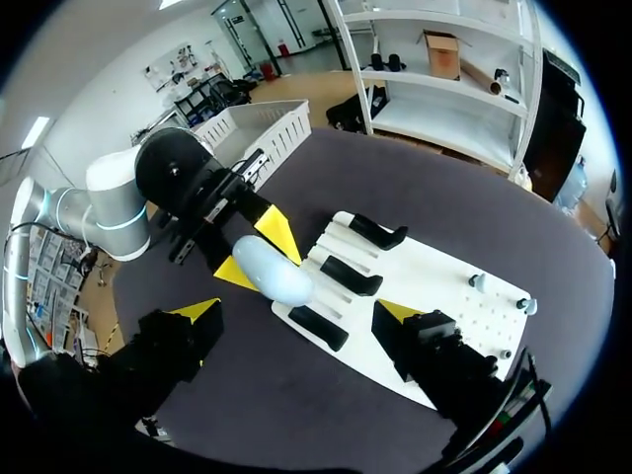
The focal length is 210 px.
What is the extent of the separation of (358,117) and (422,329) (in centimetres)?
168.9

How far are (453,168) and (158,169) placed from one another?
0.38 m

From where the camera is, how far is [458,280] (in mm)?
179

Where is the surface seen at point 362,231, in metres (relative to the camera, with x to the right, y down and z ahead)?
(0.067, 0.001, 0.231)

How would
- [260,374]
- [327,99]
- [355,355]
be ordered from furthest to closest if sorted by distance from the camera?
[327,99] > [260,374] > [355,355]

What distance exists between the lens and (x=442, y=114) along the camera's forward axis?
1176 mm

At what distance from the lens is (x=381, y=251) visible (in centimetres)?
23.1

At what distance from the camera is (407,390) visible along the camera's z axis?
141 mm

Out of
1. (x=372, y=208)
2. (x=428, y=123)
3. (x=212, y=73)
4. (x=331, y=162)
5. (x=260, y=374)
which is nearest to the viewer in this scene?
(x=260, y=374)

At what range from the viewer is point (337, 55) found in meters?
2.78

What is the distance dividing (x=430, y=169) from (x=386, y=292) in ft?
0.69

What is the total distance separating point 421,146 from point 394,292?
139.4 centimetres

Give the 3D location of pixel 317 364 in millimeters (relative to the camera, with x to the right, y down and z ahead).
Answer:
(15, 146, 193)

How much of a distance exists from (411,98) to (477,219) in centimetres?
173.6

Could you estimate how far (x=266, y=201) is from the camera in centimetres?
14.8

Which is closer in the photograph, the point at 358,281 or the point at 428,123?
the point at 358,281

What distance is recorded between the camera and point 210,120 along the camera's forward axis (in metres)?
0.52

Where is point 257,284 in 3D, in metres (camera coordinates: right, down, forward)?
(-0.026, 0.031, 0.113)

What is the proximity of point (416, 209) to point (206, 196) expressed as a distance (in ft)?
0.82

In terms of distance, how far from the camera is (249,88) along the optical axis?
347.6 cm

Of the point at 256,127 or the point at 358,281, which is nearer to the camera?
the point at 358,281

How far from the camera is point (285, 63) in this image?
10.756 ft

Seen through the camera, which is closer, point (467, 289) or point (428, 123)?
point (467, 289)
